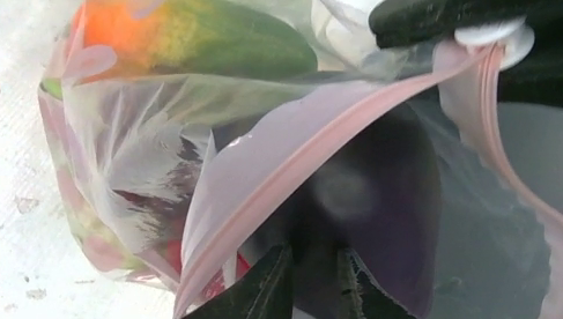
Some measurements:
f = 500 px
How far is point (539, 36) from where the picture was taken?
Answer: 108 millimeters.
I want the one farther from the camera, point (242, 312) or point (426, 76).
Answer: Point (426, 76).
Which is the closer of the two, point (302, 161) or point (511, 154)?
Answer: Point (302, 161).
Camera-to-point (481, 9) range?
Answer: 103 millimeters.
